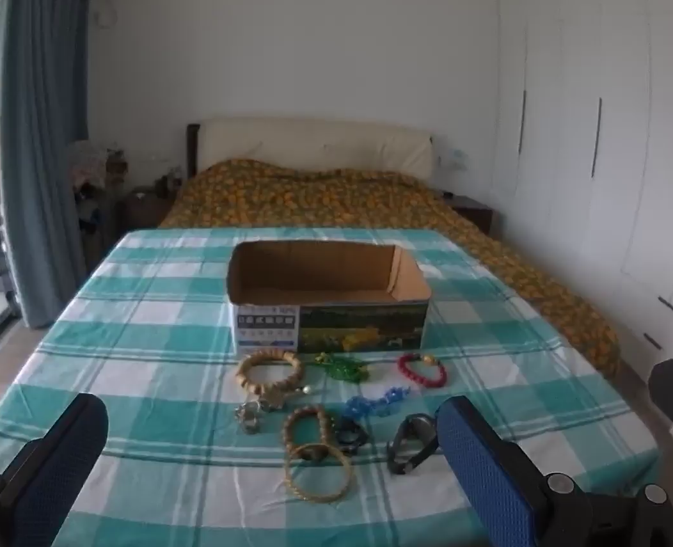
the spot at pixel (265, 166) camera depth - 2.5 m
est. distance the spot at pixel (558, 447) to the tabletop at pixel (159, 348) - 0.6 m
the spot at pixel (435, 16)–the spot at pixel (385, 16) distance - 0.4 m
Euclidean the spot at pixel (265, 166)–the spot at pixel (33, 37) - 1.6 m
